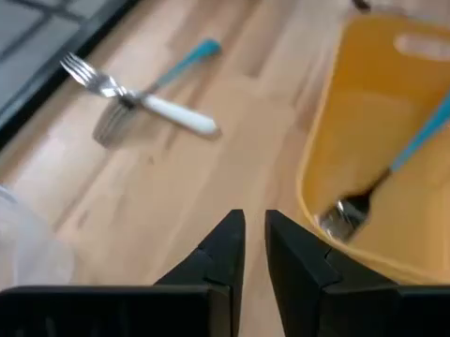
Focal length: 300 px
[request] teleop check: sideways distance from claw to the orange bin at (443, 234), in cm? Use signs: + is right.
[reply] 15.6
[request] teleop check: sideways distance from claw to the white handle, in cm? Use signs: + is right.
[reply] -5.9
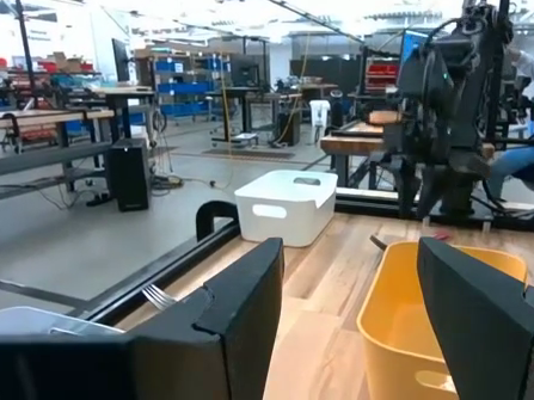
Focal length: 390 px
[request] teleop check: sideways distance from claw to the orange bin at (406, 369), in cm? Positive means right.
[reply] 5.0
